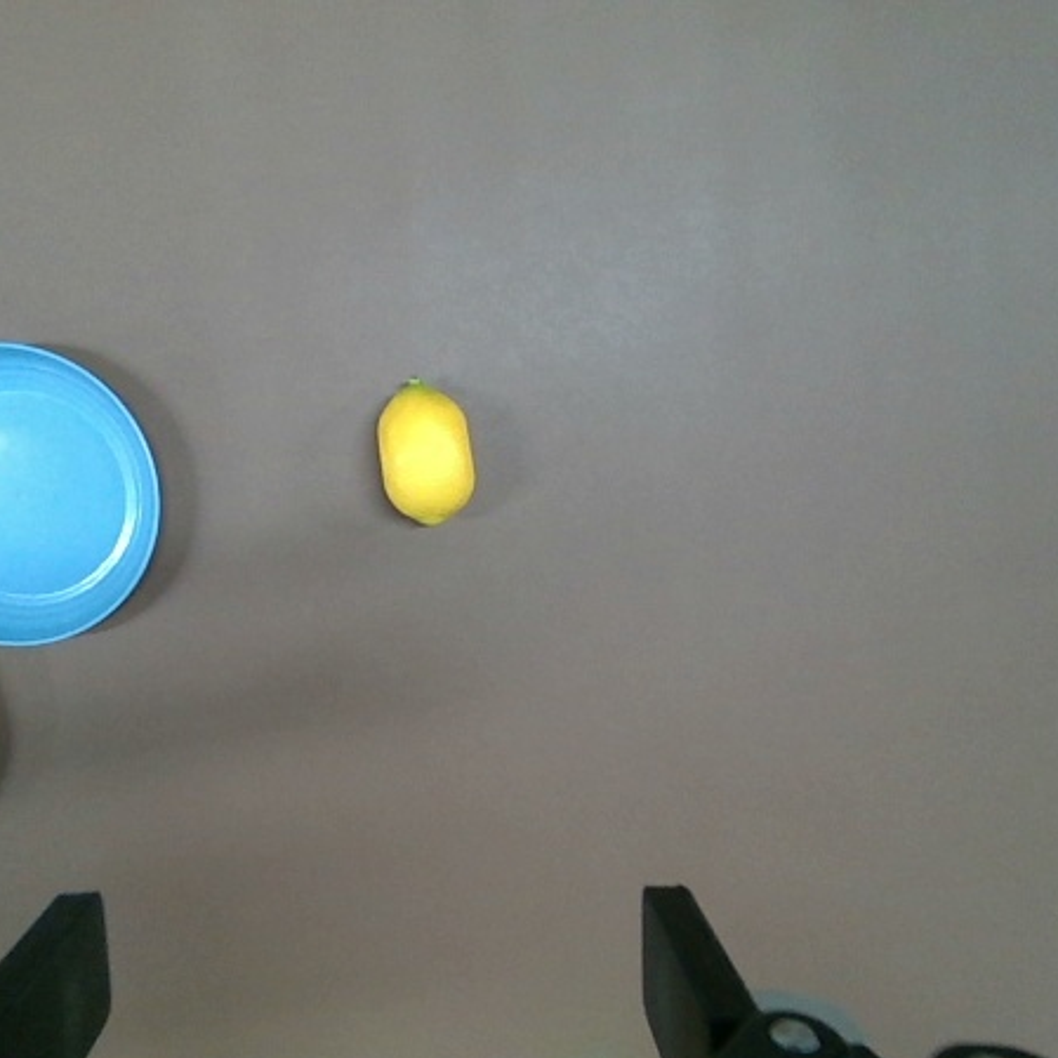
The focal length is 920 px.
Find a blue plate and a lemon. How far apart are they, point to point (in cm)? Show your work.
Blue plate: pixel (3, 470), depth ≈ 60.6 cm
Lemon: pixel (422, 425), depth ≈ 55.7 cm
Gap across the image ≈ 28.2 cm
Depth gap = 60.6 − 55.7 = 4.9 cm
Straight-line distance = √(gap across the image² + depth gap²) = √(28.2² + 4.9²) = 28.6 cm
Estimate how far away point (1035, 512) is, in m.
0.627
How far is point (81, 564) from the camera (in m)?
0.616
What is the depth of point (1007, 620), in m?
0.640
